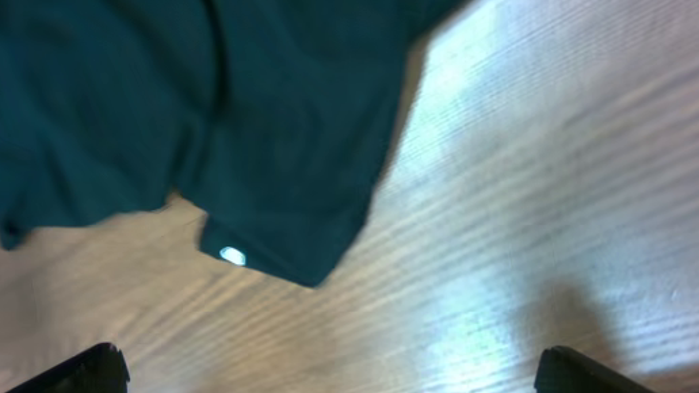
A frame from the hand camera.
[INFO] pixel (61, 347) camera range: 48.7 centimetres
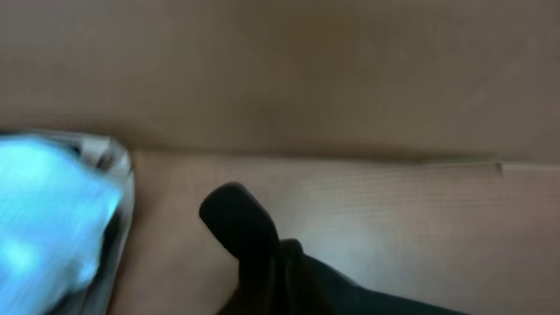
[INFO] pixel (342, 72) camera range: 19.1 centimetres
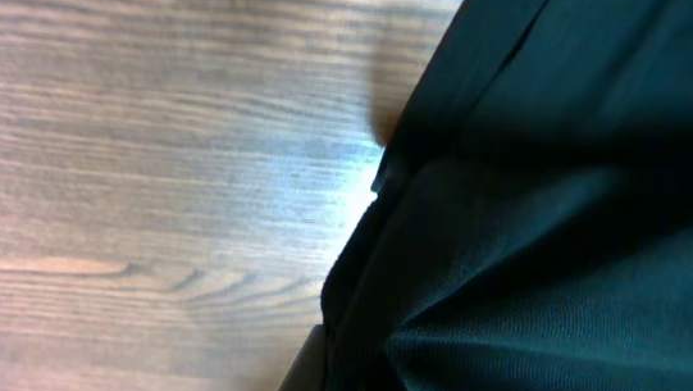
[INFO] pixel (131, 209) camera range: 21.7 centimetres
